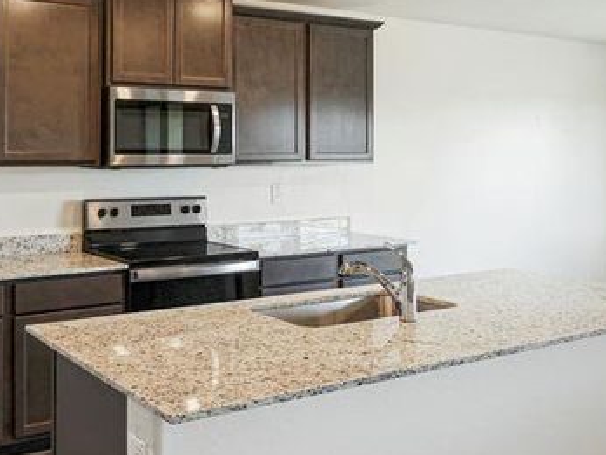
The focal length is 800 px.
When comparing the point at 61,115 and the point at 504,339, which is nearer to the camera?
the point at 504,339

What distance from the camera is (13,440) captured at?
374cm

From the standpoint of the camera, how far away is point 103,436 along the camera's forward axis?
2208 mm

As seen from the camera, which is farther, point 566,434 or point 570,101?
point 570,101

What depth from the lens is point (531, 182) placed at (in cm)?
689

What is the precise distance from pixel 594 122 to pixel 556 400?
5.13 meters

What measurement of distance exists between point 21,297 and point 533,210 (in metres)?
4.62

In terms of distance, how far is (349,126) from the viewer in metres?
5.25

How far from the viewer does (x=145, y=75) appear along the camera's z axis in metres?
4.14

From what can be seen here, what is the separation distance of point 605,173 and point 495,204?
4.88 ft

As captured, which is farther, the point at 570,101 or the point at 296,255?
the point at 570,101

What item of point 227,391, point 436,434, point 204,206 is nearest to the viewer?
point 227,391

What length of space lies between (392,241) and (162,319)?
108 inches

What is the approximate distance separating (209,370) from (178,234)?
272 cm

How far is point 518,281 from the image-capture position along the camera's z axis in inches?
136

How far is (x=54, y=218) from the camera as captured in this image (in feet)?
14.3

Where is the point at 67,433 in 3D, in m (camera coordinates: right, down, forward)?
(-0.72, 0.62, 2.46)

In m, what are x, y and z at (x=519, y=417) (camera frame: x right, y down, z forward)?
(0.68, 0.59, 2.66)

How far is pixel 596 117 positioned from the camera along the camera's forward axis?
7.34m

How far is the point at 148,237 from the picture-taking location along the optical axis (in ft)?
15.2

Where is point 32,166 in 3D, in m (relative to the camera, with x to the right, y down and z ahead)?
(-1.42, -0.32, 4.09)

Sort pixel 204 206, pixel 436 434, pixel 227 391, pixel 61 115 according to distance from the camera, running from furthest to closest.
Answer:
pixel 204 206 > pixel 61 115 > pixel 436 434 > pixel 227 391

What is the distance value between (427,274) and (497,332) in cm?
348
